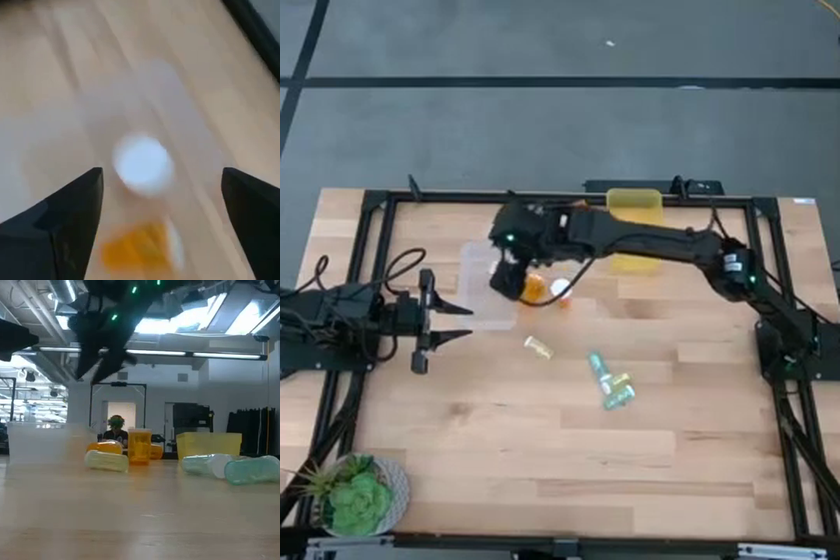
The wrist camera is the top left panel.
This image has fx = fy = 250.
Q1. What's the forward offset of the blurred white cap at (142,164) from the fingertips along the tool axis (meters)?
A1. 0.089 meters

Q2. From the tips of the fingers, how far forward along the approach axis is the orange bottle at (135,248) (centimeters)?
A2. 8.9 centimeters

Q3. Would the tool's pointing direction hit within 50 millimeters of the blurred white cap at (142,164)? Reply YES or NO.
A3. YES

